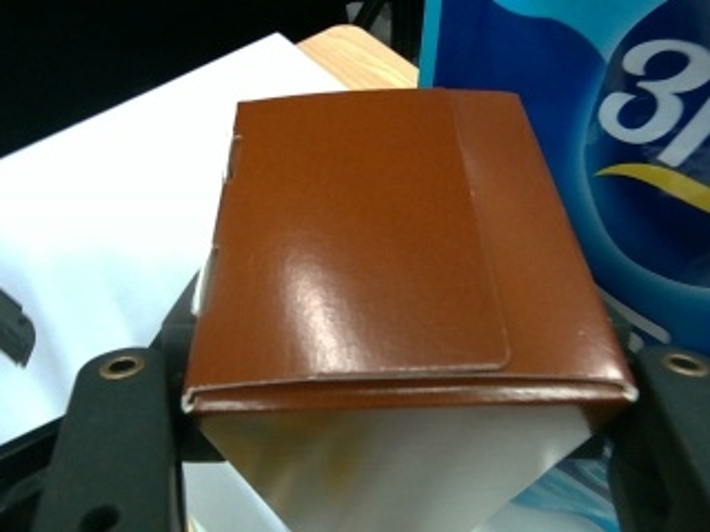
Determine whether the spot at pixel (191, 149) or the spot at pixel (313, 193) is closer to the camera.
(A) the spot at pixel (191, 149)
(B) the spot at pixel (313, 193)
(B) the spot at pixel (313, 193)

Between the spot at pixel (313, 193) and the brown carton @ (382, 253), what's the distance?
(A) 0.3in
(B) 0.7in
(B) 0.7in

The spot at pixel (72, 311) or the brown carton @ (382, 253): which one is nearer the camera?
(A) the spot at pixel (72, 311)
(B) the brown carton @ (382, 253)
(B) the brown carton @ (382, 253)

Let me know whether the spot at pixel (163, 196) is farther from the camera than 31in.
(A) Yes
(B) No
(B) No

